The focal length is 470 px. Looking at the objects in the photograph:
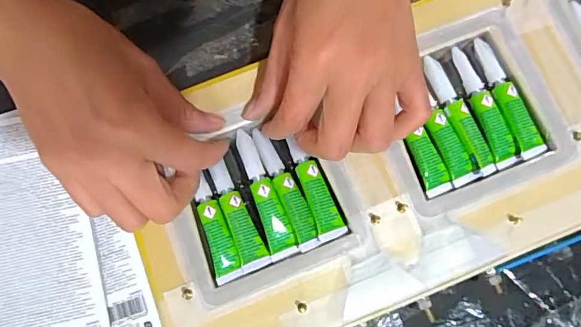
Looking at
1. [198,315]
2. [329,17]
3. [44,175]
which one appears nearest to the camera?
[329,17]

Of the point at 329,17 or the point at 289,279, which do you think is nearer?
the point at 329,17

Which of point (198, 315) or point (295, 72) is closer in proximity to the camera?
point (295, 72)

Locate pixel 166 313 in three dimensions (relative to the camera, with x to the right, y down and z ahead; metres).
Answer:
(-0.072, 0.087, 0.272)

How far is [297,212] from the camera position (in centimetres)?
28.2

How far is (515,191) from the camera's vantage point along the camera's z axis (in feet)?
0.929

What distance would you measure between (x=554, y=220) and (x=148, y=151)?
234 millimetres

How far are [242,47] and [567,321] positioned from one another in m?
0.287

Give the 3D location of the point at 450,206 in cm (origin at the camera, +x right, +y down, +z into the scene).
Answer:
(9.6, 2.6, 28.2)

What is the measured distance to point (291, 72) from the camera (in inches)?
9.38

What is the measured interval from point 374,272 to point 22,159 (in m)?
0.231

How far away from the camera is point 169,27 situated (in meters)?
0.345

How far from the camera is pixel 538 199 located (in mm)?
280

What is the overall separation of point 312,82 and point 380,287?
12.6 cm

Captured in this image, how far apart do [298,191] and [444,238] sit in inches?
3.56

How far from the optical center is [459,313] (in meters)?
0.307

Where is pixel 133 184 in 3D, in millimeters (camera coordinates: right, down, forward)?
(-79, 10, 235)

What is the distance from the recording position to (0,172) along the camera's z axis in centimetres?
29.6

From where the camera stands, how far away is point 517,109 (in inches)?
11.52

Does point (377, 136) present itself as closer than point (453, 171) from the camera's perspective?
Yes

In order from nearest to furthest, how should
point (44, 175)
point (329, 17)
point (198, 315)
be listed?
point (329, 17) → point (198, 315) → point (44, 175)

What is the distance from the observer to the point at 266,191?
28.1 cm
